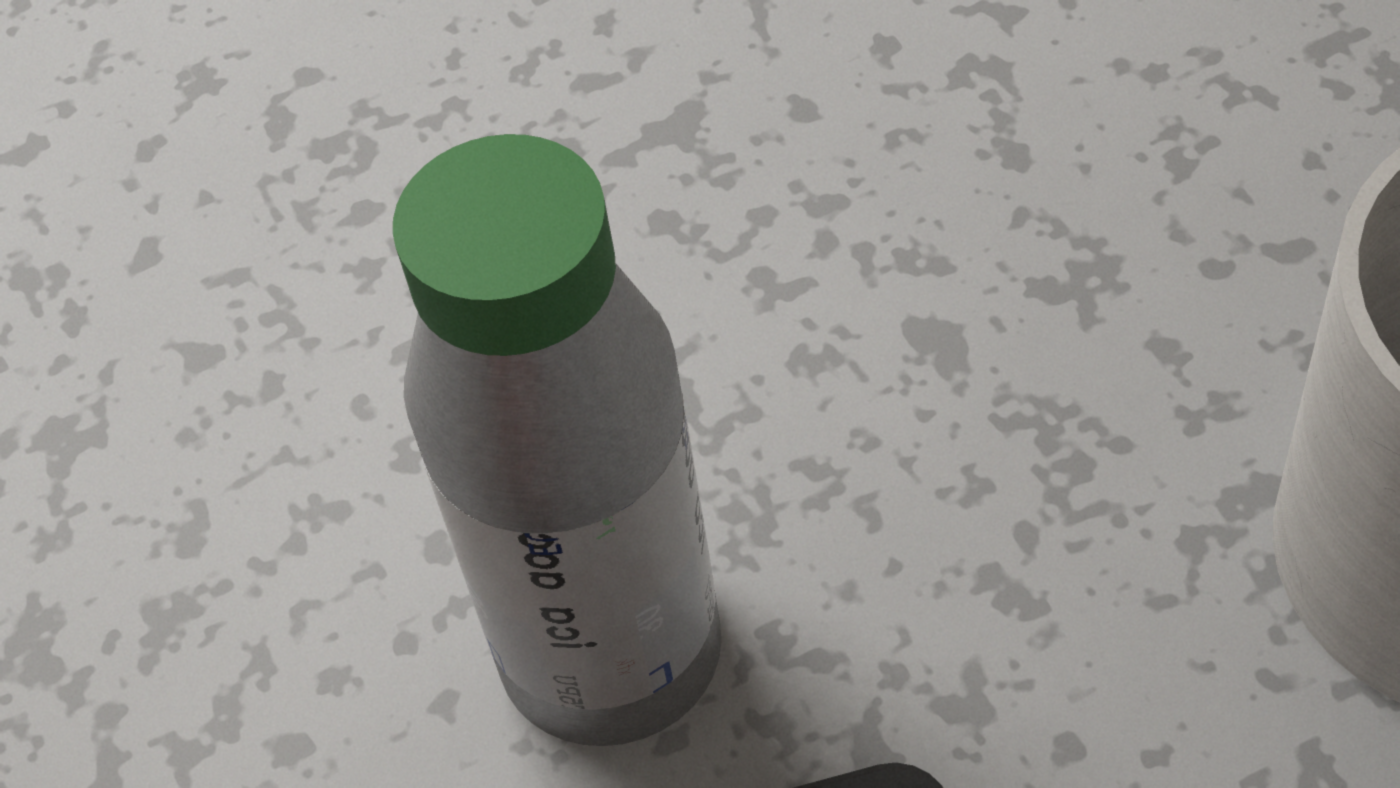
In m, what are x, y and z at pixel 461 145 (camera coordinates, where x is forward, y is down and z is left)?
(0.309, -0.036, 0.034)

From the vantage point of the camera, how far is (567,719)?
38.5 cm

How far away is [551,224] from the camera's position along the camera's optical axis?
299 mm

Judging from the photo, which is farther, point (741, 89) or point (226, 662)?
point (741, 89)

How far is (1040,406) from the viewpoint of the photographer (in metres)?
0.426

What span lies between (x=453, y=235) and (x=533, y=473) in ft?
0.131

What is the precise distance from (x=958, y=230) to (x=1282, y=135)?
0.073 m

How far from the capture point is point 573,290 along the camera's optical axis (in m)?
0.298

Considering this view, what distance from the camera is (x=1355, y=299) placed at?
13.18 inches

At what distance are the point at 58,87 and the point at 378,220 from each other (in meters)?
0.092

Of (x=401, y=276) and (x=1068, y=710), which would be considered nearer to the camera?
(x=1068, y=710)

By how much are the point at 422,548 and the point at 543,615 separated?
73 mm

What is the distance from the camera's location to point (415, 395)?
1.064 ft

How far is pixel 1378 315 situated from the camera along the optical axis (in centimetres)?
38.7

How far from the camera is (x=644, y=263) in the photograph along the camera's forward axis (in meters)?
0.455

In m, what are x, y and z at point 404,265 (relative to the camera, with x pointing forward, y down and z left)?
(0.298, -0.018, 0.041)
